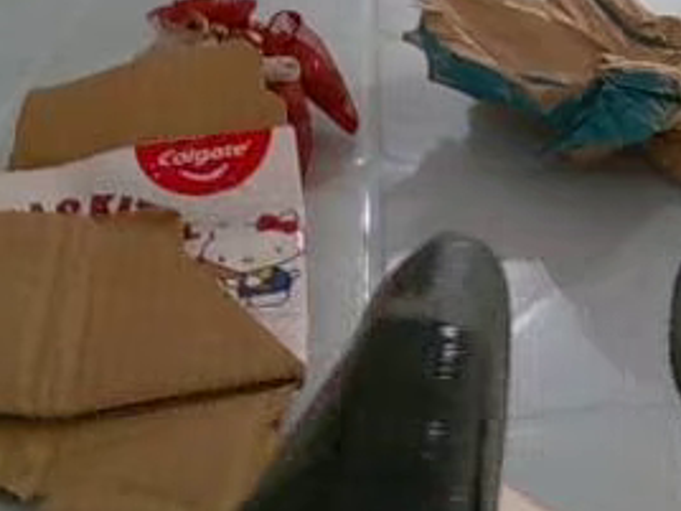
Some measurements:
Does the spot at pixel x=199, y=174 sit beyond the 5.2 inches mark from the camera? yes
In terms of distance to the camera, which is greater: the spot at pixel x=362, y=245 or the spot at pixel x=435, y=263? the spot at pixel x=362, y=245
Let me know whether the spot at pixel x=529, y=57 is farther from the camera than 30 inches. no
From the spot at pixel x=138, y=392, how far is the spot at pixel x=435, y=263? approx. 4.8 inches
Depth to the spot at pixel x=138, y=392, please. approx. 8.2 inches
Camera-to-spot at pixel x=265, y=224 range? approx. 10.2 inches
